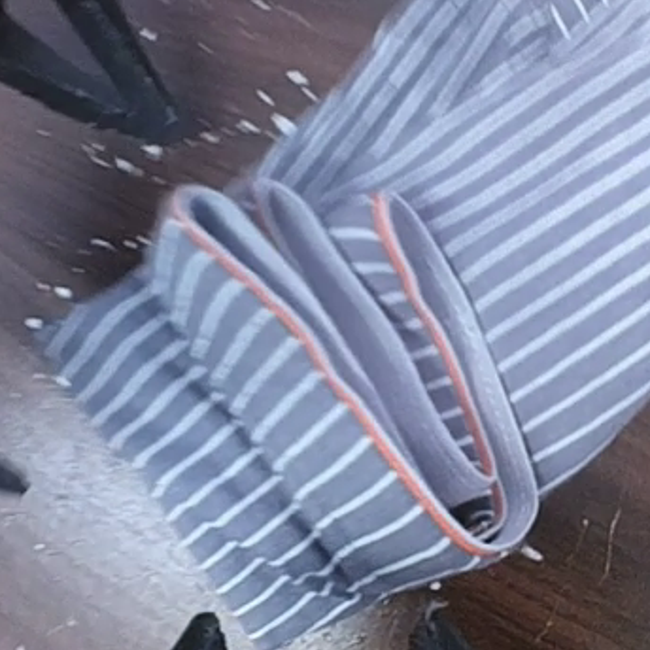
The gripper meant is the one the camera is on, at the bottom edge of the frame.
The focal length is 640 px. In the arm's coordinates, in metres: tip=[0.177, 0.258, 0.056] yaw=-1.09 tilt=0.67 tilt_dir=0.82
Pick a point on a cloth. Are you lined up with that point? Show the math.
Cloth: at (569, 178)
Where the gripper would land if lowered straight down: (349, 604)
Error right in the image ≈ 0.048 m
Error up in the image ≈ 0.083 m
Image right, in the arm's axes = (cos(yaw), sin(yaw)) = (cos(-1.09), sin(-1.09)) = (0.462, -0.887)
Image up, in the arm's axes = (-sin(yaw), cos(yaw)) = (0.887, 0.462)
Move = error right × image right + error up × image up = 0.048 × (0.462, -0.887) + 0.083 × (0.887, 0.462) = (0.096, -0.004) m
New position = tip + move = (0.177, 0.258) + (0.096, -0.004) = (0.273, 0.254) m
Length of the move = √(0.096² + (-0.004)²) = 0.096 m
Lined up (within 0.02 m)? 0.096 ≥ 0.02, so no
